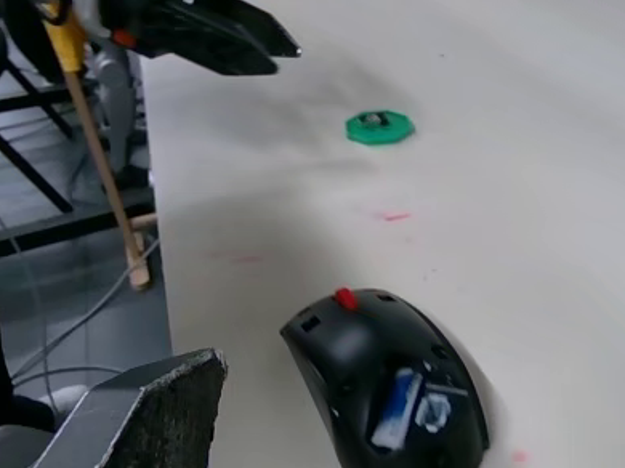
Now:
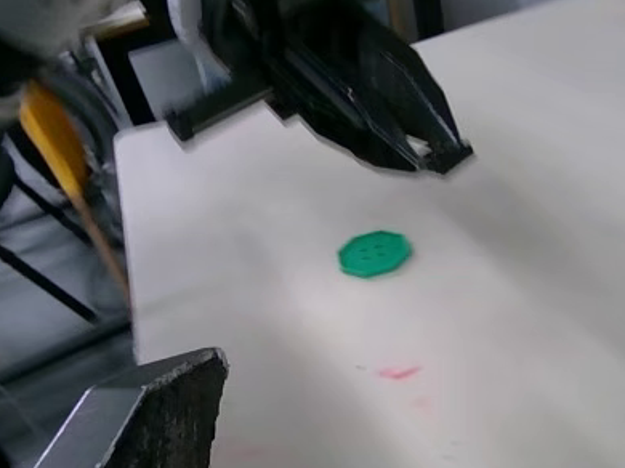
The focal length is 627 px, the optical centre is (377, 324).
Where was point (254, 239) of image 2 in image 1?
[266, 104]
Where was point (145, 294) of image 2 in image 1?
[160, 134]
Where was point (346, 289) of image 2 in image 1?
[350, 151]
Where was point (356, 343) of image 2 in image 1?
[354, 191]
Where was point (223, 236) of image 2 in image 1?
[238, 98]
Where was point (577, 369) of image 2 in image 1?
[545, 230]
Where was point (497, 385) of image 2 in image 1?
[474, 234]
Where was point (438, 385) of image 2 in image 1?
[423, 228]
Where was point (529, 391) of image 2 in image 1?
[501, 241]
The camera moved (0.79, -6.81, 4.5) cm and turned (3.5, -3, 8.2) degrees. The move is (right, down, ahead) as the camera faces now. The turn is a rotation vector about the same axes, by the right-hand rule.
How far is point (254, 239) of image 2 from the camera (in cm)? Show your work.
Match in image 1: (266, 104)
Lens distortion: small
Without the rotation = (266, 104) rotated by (-3.5, 3, -8.2) degrees = (275, 163)
Shift in y = 163 - 239 = -76 px
Pixels from centre = 163 - 324 = -161 px
Depth = (focal length · move down - pixels from centre · move ahead) / shift = (627 · (-6.81) - (-161) · 4.5) / (-76) = (-4269.87 - (-724.5)) / (-76) = -3545.37 / (-76) = 46.6 cm
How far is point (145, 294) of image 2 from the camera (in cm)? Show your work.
Match in image 1: (160, 134)
Lens distortion: small
Without the rotation = (160, 134) rotated by (-3.5, 3, -8.2) degrees = (178, 207)
Shift in y = 207 - 294 = -87 px
Pixels from centre = 207 - 324 = -117 px
Depth = (focal length · move down - pixels from centre · move ahead) / shift = (627 · (-6.81) - (-117) · 4.5) / (-87) = (-4269.87 - (-526.5)) / (-87) = -3743.37 / (-87) = 43.0 cm
